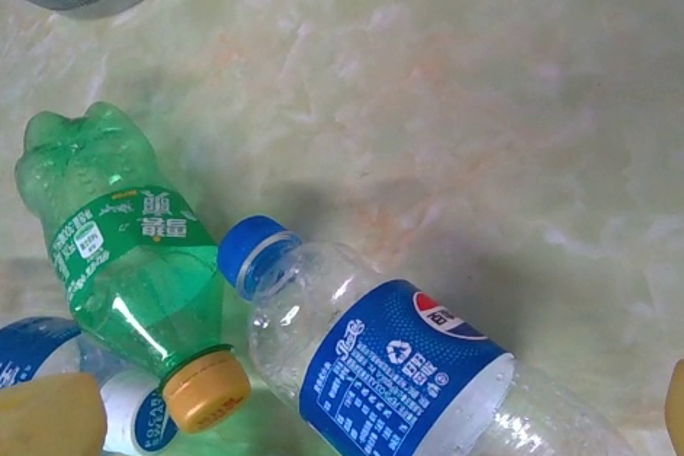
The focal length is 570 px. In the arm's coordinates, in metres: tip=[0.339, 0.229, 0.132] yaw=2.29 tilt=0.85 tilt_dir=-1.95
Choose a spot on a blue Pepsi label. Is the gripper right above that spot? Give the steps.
Blue Pepsi label: at (389, 368)
Where the gripper would land: (508, 373)
Offset right in the image ≈ -0.030 m
Offset up in the image ≈ 0.002 m
Image right, in the arm's axes = (cos(yaw), sin(yaw)) = (cos(2.29), sin(2.29)) = (-0.659, 0.752)
Image up, in the arm's axes = (-sin(yaw), cos(yaw)) = (-0.752, -0.659)
Move = offset right × image right + offset up × image up = -0.030 × (-0.659, 0.752) + 0.002 × (-0.752, -0.659) = (0.018, -0.024) m
Goal = tip + move = (0.339, 0.229) + (0.018, -0.024) = (0.357, 0.205) m
Distance to move = √(0.018² + (-0.024)²) = 0.030 m
Lined up (within 0.02 m)? 0.030 ≥ 0.02, so no
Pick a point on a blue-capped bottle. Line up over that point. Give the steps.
Blue-capped bottle: at (453, 427)
Where the gripper would land: (508, 373)
Offset right in the image ≈ -0.013 m
Offset up in the image ≈ -0.013 m
Image right, in the arm's axes = (cos(yaw), sin(yaw)) = (cos(2.29), sin(2.29)) = (-0.659, 0.752)
Image up, in the arm's axes = (-sin(yaw), cos(yaw)) = (-0.752, -0.659)
Move = offset right × image right + offset up × image up = -0.013 × (-0.659, 0.752) + (-0.013) × (-0.752, -0.659) = (0.018, -0.001) m
Goal = tip + move = (0.339, 0.229) + (0.018, -0.001) = (0.357, 0.228) m
Distance to move = √(0.018² + (-0.001)²) = 0.018 m
Lined up before moving (within 0.02 m)? 0.018 < 0.02, so yes
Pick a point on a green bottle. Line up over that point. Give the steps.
Green bottle: at (131, 251)
Where the gripper would land: (508, 373)
Offset right in the image ≈ -0.136 m
Offset up in the image ≈ 0.043 m
Image right, in the arm's axes = (cos(yaw), sin(yaw)) = (cos(2.29), sin(2.29)) = (-0.659, 0.752)
Image up, in the arm's axes = (-sin(yaw), cos(yaw)) = (-0.752, -0.659)
Move = offset right × image right + offset up × image up = -0.136 × (-0.659, 0.752) + 0.043 × (-0.752, -0.659) = (0.057, -0.131) m
Goal = tip + move = (0.339, 0.229) + (0.057, -0.131) = (0.396, 0.098) m
Distance to move = √(0.057² + (-0.131)²) = 0.143 m
Lined up before moving (within 0.02 m)? 0.143 ≥ 0.02, so no
